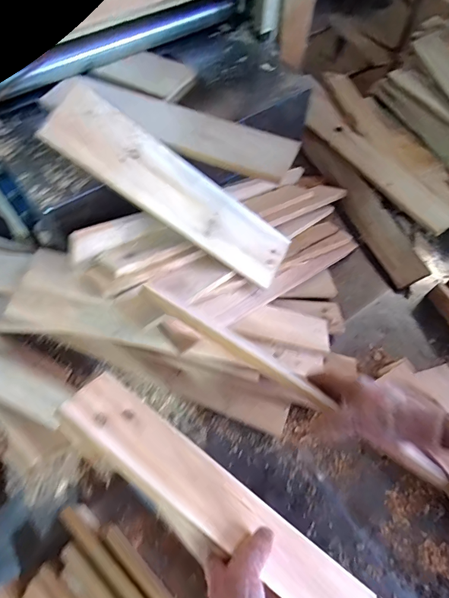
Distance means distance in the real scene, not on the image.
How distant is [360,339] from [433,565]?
0.359 m

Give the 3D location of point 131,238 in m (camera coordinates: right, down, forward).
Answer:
(-0.155, -0.101, 0.620)

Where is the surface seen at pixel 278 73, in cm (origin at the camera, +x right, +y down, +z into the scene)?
(10.0, -42.1, 69.4)

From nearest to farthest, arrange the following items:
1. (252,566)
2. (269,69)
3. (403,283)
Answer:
(252,566) < (269,69) < (403,283)

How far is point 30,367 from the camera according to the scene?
602 mm

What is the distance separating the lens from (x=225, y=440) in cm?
61.8

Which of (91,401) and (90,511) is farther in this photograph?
(90,511)

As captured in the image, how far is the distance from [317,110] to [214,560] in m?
0.947

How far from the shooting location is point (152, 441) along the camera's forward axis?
0.435 meters

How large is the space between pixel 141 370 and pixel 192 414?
121 mm

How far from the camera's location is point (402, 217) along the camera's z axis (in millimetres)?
844

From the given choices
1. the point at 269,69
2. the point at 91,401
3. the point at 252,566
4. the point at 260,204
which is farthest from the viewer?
the point at 260,204

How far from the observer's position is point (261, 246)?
2.054 ft

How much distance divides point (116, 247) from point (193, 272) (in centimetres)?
13.5

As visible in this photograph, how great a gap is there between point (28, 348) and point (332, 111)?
883mm

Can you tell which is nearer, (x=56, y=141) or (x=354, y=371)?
(x=56, y=141)

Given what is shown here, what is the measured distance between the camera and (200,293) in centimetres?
57.3

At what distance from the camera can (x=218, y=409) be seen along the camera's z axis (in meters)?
0.635

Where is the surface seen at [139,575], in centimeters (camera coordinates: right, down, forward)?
(-10.6, 34.4, 46.2)

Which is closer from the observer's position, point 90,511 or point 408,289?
point 90,511

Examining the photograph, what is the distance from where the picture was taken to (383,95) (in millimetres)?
979

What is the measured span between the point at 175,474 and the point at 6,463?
33.9cm

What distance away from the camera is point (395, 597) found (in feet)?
1.711
